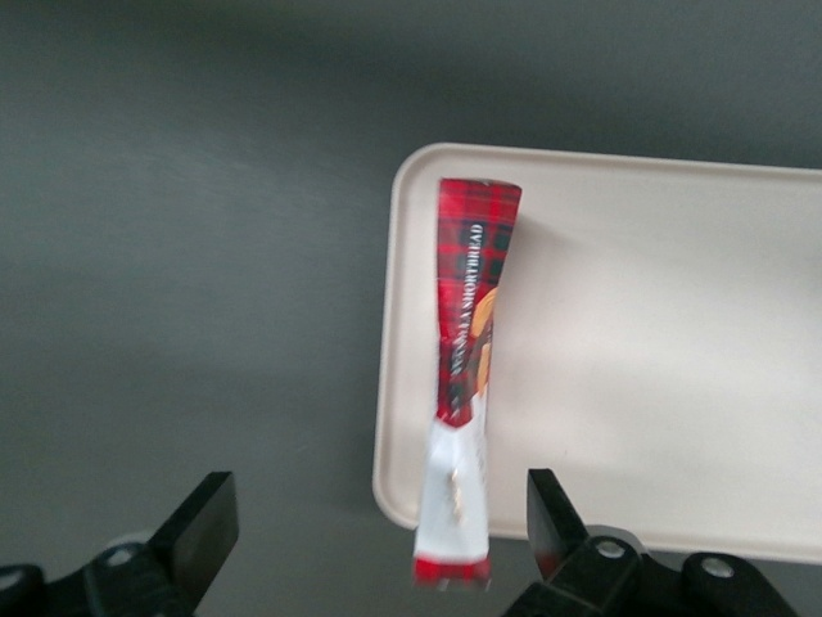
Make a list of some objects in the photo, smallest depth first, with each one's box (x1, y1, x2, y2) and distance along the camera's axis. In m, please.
- red shortbread packet: [414, 179, 521, 586]; 0.239 m
- white rectangular tray: [374, 144, 822, 563]; 0.341 m

